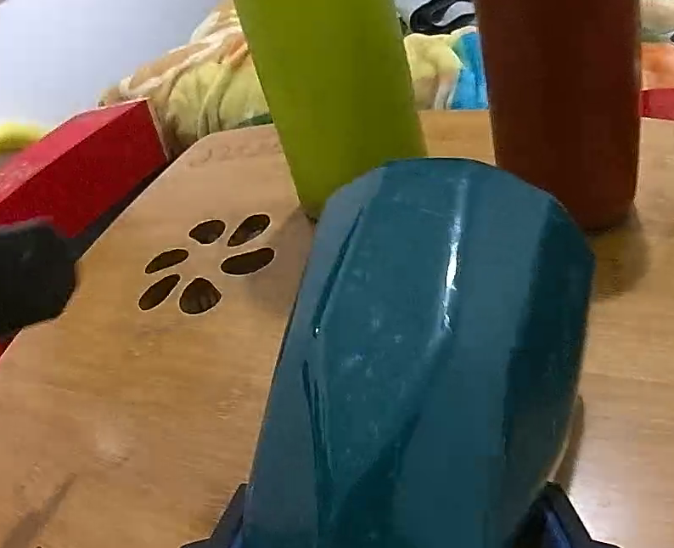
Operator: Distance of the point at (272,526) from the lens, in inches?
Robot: 3.4 inches or so.
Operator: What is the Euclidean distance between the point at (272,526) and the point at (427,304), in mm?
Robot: 48 millimetres or so.
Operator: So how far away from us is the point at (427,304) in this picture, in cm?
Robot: 8.9 centimetres.
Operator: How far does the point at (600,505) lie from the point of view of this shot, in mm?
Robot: Looks like 111 millimetres.
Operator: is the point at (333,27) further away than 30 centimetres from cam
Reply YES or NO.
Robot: NO.
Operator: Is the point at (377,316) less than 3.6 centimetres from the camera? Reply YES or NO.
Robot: NO.
